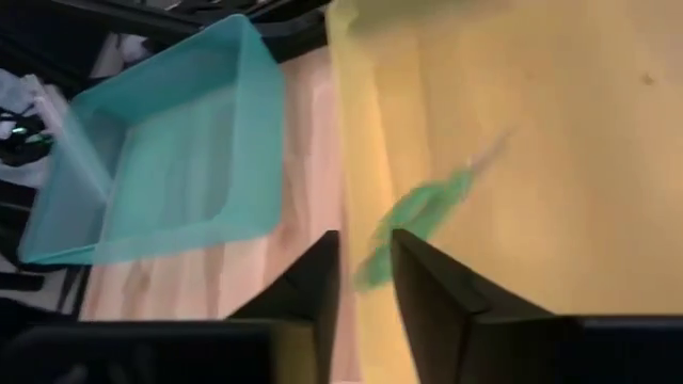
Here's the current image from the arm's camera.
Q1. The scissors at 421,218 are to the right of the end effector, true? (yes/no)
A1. Yes.

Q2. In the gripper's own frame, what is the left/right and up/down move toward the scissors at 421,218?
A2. 4.2 cm right and 4.1 cm down.

